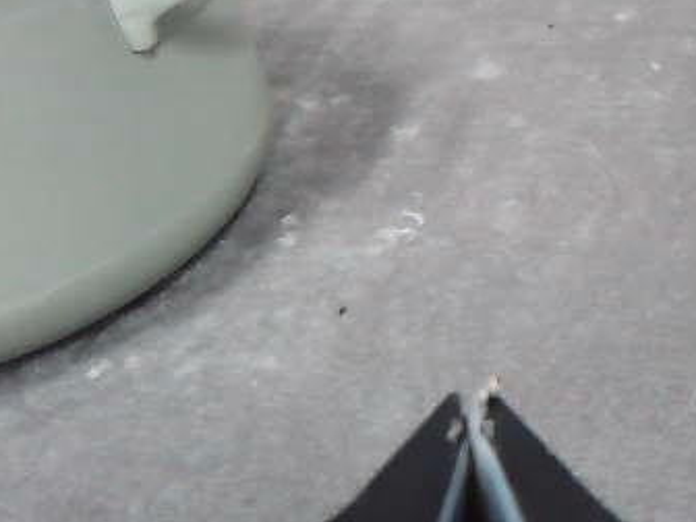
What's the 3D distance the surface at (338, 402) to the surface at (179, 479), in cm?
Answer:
approx. 5.3cm
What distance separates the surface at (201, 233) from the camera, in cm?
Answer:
approx. 36.0cm
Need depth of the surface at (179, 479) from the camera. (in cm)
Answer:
approx. 29.4cm
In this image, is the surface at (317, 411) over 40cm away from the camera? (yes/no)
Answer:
no
